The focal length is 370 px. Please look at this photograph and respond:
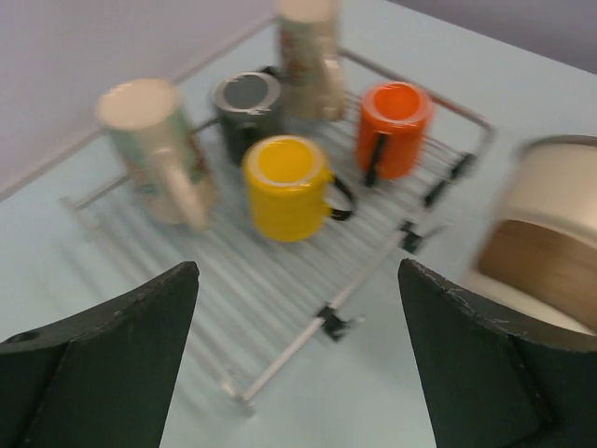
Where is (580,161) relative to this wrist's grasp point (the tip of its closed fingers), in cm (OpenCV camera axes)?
(13.2, -4.9, 1.9)

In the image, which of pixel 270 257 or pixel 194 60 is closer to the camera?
pixel 270 257

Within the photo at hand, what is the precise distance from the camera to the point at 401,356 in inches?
15.05

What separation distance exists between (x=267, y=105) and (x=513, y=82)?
0.47 meters

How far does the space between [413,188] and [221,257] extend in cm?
27.1

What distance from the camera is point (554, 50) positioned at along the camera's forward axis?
66.8cm

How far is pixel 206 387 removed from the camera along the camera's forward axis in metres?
0.37

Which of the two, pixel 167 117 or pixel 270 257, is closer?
pixel 167 117

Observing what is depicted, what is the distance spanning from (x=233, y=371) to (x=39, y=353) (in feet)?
1.12

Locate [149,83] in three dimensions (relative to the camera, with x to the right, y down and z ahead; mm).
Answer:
(-146, -138, 348)

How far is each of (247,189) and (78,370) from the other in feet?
1.03

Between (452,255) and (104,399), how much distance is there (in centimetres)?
42.9

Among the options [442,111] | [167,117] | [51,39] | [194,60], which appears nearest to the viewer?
[167,117]

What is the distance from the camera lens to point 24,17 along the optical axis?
44.4 cm

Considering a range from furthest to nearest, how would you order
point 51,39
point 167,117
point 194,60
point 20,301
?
point 194,60
point 51,39
point 20,301
point 167,117

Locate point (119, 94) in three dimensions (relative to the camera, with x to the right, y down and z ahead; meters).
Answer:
(-0.171, -0.124, 0.340)

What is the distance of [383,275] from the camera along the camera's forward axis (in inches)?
17.01

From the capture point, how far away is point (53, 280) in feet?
1.44

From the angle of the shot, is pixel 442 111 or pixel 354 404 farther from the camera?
pixel 442 111

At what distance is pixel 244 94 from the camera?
16.35 inches

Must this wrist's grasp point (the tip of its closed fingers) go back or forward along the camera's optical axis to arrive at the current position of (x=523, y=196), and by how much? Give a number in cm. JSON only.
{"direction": "forward", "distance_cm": 2.9}

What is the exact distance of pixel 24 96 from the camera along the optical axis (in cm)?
48.8

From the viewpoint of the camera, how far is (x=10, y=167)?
0.52 metres

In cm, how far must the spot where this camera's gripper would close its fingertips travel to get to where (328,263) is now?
29.6

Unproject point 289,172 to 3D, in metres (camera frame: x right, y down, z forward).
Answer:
(-0.012, -0.054, 0.361)

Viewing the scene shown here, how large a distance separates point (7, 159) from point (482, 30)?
2.821ft

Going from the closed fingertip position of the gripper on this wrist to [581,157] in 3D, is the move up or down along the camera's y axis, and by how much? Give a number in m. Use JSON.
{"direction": "up", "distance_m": 0.050}
